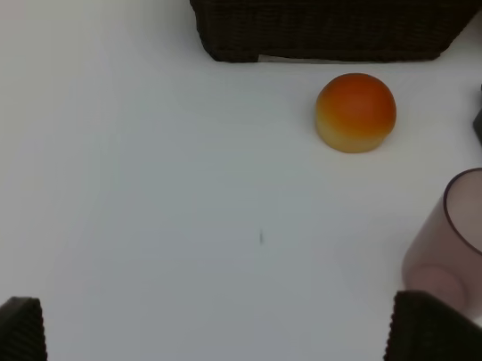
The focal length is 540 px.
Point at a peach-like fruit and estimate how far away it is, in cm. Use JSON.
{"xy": [355, 111], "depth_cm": 44.0}
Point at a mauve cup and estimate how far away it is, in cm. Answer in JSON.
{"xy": [451, 239], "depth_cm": 30.8}
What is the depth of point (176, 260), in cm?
40.3
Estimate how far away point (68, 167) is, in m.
0.453
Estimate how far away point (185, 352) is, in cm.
36.3
